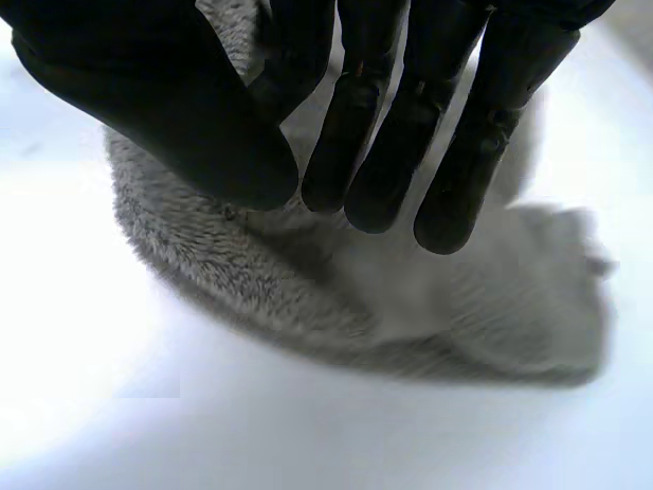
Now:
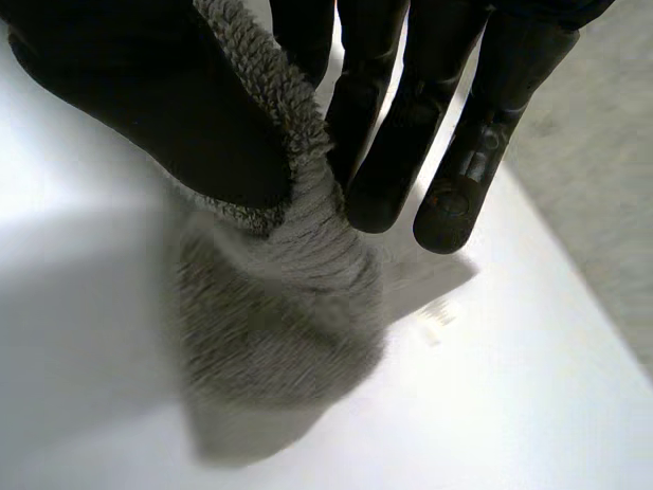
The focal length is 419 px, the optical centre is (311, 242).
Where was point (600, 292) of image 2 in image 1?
out of view
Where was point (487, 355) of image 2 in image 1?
out of view
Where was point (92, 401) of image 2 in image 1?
out of view
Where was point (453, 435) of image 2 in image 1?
out of view
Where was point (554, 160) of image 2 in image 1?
out of view
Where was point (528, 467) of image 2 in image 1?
out of view
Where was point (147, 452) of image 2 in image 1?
out of view
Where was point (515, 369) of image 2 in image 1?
out of view
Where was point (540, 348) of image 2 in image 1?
out of view
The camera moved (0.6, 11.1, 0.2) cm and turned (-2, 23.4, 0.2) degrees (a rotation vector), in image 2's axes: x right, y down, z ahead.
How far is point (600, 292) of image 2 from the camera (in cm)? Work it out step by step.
Same point in image 1: out of view, so can't triangulate
Estimated depth ≈ 57.4 cm
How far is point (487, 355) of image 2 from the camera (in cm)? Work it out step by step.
Same point in image 1: out of view, so can't triangulate
Estimated depth ≈ 29.4 cm
